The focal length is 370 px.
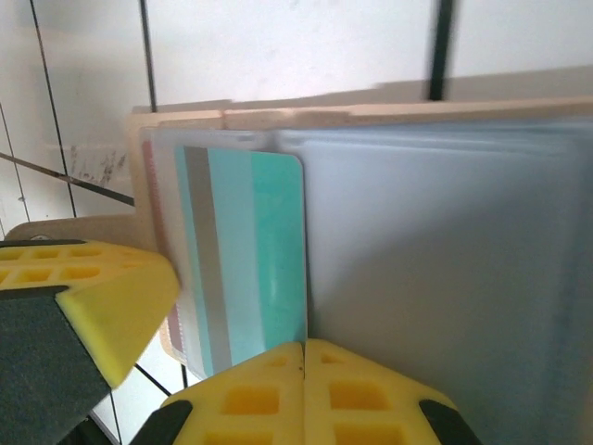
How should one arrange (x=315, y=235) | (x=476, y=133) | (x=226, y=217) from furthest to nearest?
(x=226, y=217) → (x=315, y=235) → (x=476, y=133)

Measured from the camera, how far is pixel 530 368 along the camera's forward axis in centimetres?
6.1

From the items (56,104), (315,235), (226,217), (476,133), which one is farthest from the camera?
(56,104)

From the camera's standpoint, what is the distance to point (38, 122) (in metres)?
0.209

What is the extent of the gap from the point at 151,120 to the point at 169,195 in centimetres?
2.7

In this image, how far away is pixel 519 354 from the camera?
6.1cm

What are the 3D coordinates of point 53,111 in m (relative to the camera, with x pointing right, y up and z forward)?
(-0.128, 0.060, 0.190)

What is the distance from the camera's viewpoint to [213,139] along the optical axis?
0.101 meters

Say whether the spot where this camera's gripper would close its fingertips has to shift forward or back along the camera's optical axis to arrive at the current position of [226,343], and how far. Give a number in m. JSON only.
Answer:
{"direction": "forward", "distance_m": 0.027}

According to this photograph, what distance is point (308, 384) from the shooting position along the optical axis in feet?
0.225

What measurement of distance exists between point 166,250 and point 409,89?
4.05 inches

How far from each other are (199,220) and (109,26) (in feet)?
0.275

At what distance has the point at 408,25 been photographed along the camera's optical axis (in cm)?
6.7

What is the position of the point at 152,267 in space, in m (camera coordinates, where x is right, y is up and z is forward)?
(-0.048, -0.014, 0.123)

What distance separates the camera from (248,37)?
0.092m

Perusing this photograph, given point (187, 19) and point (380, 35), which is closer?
point (380, 35)

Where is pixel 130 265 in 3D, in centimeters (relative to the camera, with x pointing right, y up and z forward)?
(-5.5, -1.3, 12.1)

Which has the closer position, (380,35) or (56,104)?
(380,35)

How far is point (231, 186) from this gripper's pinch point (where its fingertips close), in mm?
50

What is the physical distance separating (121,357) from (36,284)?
32 mm

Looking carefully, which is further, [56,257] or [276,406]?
[56,257]

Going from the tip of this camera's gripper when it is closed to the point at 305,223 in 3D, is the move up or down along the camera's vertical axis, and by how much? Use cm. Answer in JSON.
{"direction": "up", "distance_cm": 3.5}

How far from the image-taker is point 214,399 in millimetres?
65

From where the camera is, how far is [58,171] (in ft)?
0.676

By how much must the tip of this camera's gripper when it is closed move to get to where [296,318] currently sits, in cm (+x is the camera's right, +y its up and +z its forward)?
(-0.2, 1.1, 0.0)
